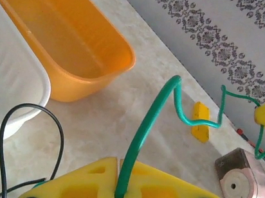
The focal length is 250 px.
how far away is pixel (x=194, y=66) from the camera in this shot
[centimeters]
69.3
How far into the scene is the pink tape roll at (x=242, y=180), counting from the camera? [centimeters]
39.9
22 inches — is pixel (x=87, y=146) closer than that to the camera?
Yep
